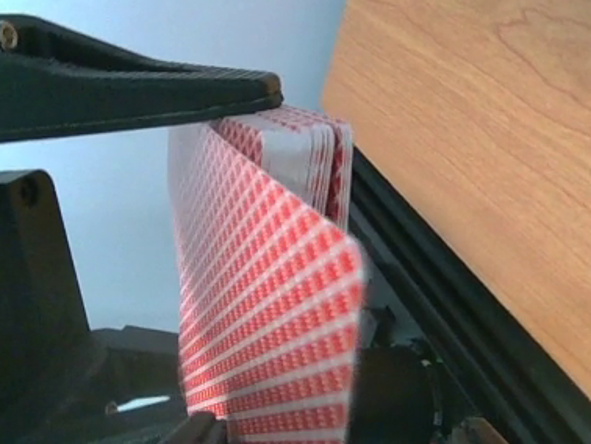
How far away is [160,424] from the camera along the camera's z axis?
13.4cm

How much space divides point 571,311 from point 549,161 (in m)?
0.070

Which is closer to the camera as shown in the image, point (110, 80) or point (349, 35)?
point (110, 80)

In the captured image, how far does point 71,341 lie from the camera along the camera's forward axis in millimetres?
179

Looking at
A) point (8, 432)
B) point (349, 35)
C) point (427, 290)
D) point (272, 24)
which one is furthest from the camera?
point (272, 24)

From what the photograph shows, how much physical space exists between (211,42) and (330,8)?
10.7 cm

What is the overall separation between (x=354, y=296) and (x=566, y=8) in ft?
0.885

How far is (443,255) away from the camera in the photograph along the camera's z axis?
14.45 inches

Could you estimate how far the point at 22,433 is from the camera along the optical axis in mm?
141

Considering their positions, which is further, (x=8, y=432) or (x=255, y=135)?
(x=8, y=432)

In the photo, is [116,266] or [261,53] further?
[116,266]

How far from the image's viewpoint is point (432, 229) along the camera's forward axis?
383 millimetres

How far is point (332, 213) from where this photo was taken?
0.290ft

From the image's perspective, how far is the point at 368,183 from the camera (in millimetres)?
463

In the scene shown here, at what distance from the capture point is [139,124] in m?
0.112

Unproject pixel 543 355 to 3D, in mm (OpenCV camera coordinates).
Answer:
(120, 65, 288)

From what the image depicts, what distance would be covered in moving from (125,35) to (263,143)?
455 mm

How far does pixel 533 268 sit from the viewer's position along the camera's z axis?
286 millimetres

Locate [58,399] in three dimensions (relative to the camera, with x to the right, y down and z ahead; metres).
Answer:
(-0.058, 0.044, 0.153)

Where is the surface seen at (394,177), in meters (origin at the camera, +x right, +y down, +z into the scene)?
(0.067, -0.030, 0.408)

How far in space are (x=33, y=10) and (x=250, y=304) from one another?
463 mm

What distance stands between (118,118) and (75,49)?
4.3 centimetres

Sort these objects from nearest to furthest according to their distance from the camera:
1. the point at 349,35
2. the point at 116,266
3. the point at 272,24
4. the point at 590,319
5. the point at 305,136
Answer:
the point at 305,136 → the point at 590,319 → the point at 349,35 → the point at 272,24 → the point at 116,266
